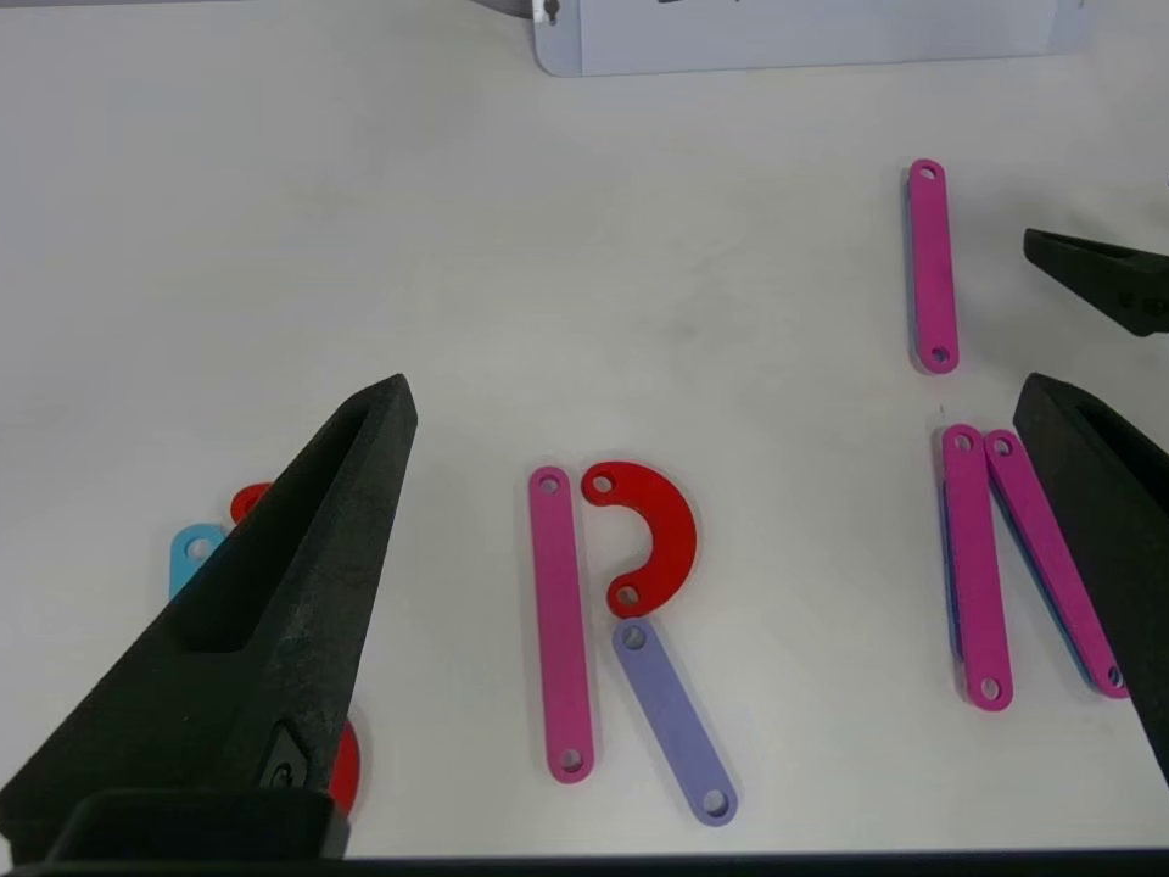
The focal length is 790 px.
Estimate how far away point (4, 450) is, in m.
0.327
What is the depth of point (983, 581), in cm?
35.1
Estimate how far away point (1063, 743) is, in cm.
33.8
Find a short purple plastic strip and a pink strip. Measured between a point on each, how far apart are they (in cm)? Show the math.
Short purple plastic strip: pixel (638, 647), depth ≈ 32.7 cm
Pink strip: pixel (557, 582), depth ≈ 32.9 cm
Offset across the image ≈ 4.3 cm
Depth offset = 32.9 − 32.7 = 0.2 cm
Distance = √(offset across the image² + depth offset²) = √(4.3² + 0.2²) = 4.3 cm
